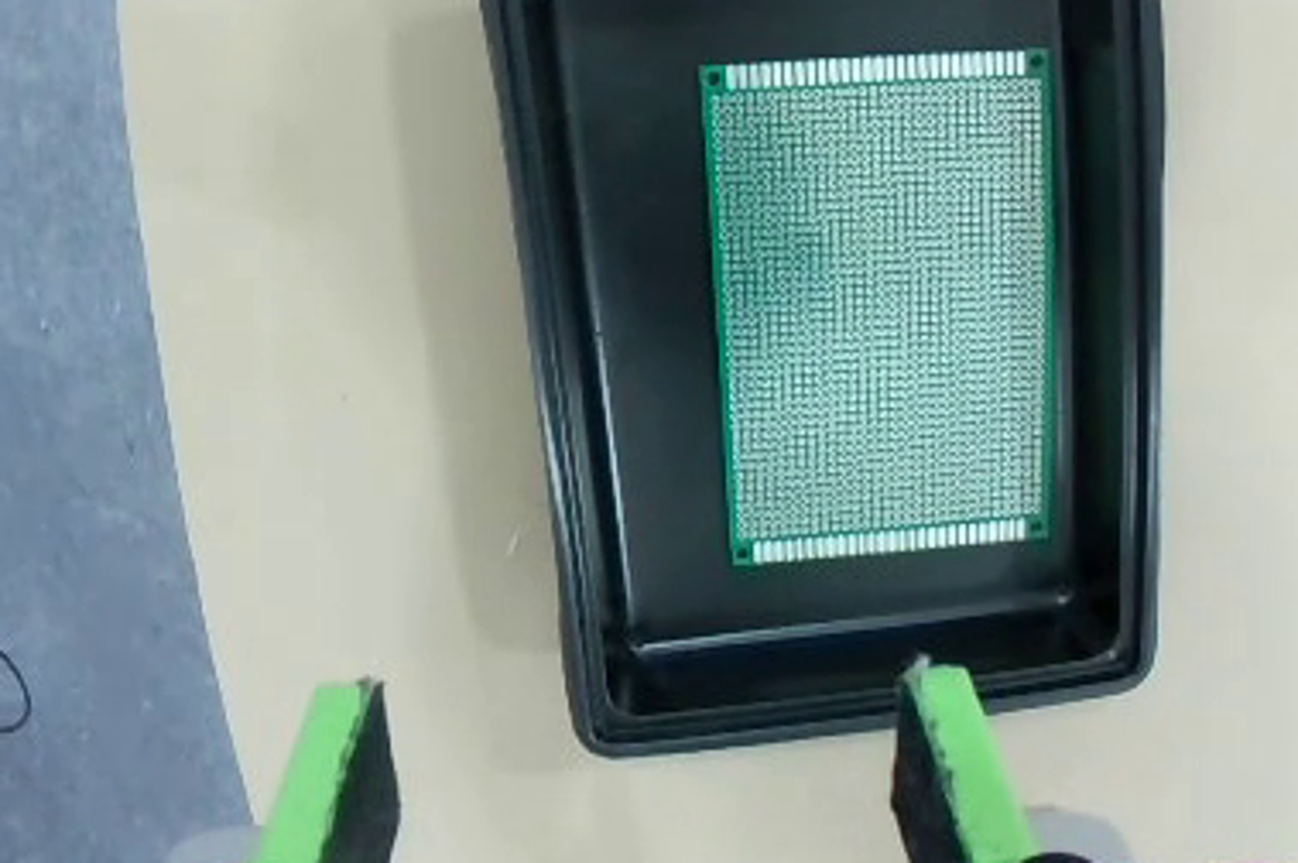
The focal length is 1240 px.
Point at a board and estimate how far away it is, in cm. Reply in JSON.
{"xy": [881, 309], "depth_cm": 28.1}
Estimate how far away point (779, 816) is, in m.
0.322
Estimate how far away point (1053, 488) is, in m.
0.292
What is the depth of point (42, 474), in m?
1.211
